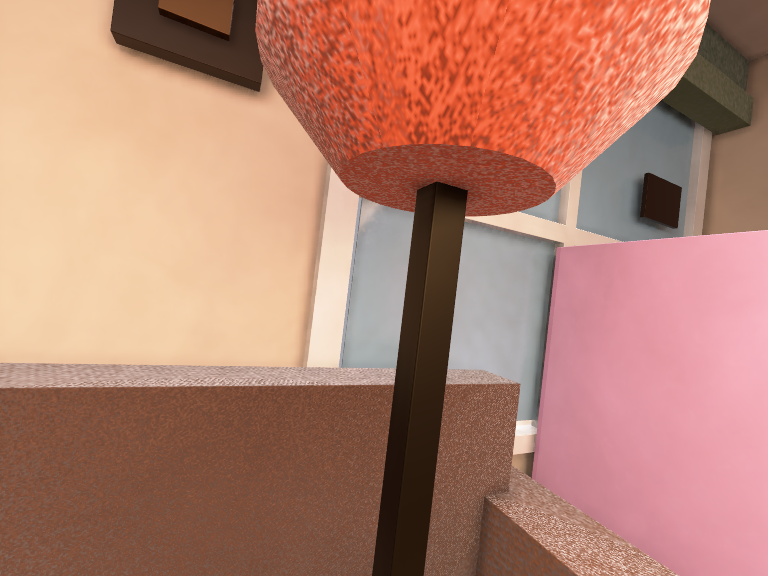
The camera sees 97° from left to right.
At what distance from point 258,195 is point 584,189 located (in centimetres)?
128.9

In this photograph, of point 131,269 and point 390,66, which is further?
point 131,269

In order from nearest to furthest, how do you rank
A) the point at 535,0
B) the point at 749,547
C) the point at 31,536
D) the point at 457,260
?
the point at 535,0
the point at 457,260
the point at 31,536
the point at 749,547

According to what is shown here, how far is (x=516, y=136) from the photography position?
252 mm

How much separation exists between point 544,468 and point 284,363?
986 mm

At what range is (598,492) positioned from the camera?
103.7cm

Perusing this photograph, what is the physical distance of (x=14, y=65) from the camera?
0.69 m

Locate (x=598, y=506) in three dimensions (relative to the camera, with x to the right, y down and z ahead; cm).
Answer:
(65.1, 66.3, 103.3)

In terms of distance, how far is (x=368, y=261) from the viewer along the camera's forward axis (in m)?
1.02

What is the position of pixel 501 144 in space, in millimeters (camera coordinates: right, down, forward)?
(88, -107, 254)

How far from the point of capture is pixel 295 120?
928mm

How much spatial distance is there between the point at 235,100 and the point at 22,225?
1.743 ft

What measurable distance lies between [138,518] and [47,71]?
88.9cm

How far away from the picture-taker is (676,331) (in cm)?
90.7

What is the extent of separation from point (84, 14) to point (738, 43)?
8.376 feet

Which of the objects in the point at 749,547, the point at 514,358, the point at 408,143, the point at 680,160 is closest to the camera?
the point at 408,143

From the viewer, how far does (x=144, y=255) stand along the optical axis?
793mm

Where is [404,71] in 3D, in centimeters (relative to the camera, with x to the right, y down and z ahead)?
(1.4, -14.9, 23.4)

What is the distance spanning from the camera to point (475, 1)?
0.663 ft

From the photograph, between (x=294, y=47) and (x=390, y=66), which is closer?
(x=390, y=66)

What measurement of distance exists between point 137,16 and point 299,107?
0.72 meters

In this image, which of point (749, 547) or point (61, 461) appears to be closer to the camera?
point (61, 461)

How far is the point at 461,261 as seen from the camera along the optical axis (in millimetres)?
1163
